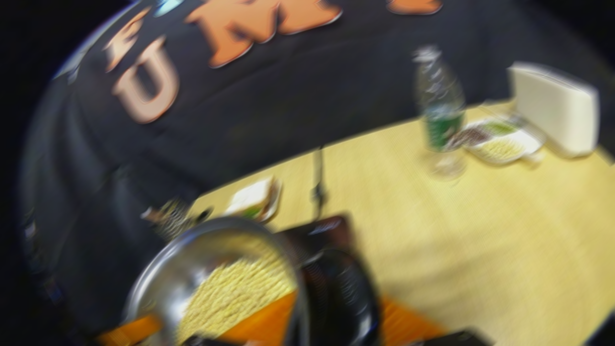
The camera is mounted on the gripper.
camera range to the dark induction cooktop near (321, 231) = 232 mm
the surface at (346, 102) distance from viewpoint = 520 mm
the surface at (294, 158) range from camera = 571 mm
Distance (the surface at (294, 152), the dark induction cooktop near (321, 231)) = 396 mm
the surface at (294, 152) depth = 598 mm
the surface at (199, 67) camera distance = 454 mm
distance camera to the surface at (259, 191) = 401 mm
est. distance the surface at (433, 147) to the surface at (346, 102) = 312 mm
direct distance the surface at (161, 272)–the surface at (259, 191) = 247 mm
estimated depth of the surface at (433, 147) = 268 mm
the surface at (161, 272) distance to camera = 190 mm
